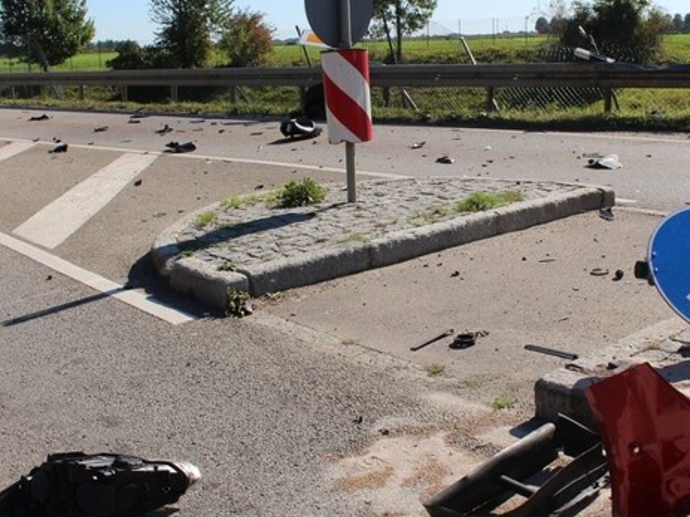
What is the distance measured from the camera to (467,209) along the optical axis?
24.4 ft

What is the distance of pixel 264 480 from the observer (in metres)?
3.77

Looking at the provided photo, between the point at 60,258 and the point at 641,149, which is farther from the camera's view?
the point at 641,149

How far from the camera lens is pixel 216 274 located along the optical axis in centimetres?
619

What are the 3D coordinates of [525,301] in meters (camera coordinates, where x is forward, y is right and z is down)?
(5.71, 1.07, 0.26)

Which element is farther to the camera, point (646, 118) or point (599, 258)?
point (646, 118)

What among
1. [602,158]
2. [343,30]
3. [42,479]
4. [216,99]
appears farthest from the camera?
[216,99]

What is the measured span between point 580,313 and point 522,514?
2.50 m

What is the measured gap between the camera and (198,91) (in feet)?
87.7

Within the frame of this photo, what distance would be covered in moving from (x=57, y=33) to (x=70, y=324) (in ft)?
144

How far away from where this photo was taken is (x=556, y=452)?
359cm

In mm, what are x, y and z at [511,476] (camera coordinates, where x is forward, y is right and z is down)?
(3419, 590, 770)

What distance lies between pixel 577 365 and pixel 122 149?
1151 cm

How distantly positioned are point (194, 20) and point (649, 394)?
134ft

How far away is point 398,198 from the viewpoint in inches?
324

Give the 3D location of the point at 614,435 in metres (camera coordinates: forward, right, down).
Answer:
(2.68, 0.75, 0.50)

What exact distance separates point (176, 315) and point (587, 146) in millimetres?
7061

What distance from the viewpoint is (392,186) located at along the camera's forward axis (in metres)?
8.89

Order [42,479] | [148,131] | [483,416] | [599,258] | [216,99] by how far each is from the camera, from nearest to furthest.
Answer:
[42,479], [483,416], [599,258], [148,131], [216,99]

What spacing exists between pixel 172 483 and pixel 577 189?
202 inches

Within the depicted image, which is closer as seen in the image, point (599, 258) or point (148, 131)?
point (599, 258)

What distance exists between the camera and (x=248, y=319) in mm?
5823

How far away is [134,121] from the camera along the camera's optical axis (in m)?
19.4
